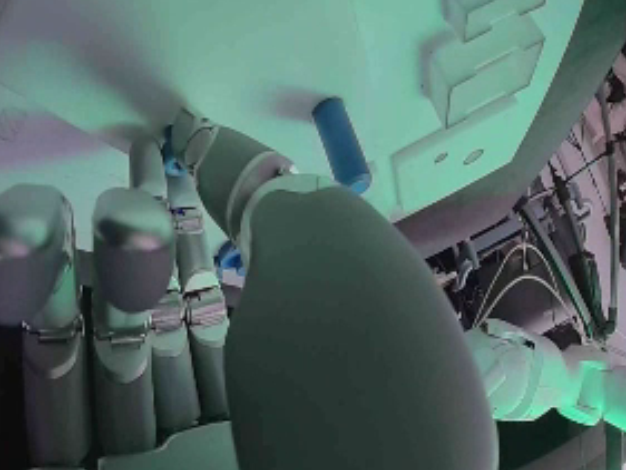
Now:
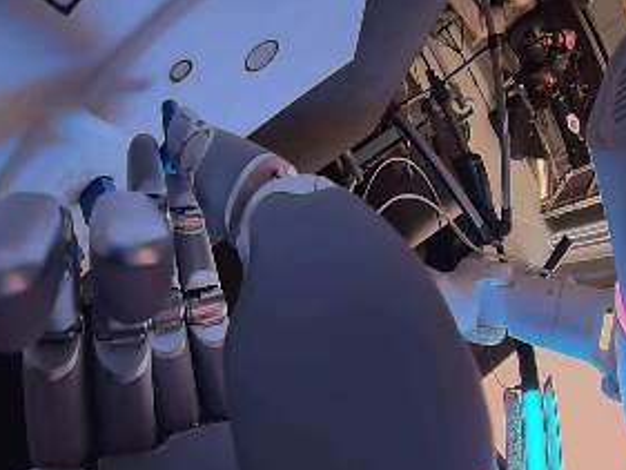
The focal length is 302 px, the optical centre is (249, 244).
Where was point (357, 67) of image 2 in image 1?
[510, 167]
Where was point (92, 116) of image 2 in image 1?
[392, 169]
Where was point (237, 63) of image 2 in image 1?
[460, 159]
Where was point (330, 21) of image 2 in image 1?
[507, 140]
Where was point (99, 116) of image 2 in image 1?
[394, 170]
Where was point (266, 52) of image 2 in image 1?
[474, 155]
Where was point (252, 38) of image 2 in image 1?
[473, 147]
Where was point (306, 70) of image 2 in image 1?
[484, 167]
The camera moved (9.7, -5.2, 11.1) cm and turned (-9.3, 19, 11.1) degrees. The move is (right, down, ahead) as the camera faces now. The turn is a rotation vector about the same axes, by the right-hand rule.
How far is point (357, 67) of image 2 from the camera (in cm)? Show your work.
In image 1: (510, 167)
Lens distortion: too large to triangulate
Estimated depth ≈ 27.0 cm
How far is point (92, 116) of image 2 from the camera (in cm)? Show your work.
In image 1: (392, 169)
Lens distortion: too large to triangulate
Estimated depth ≈ 12.6 cm
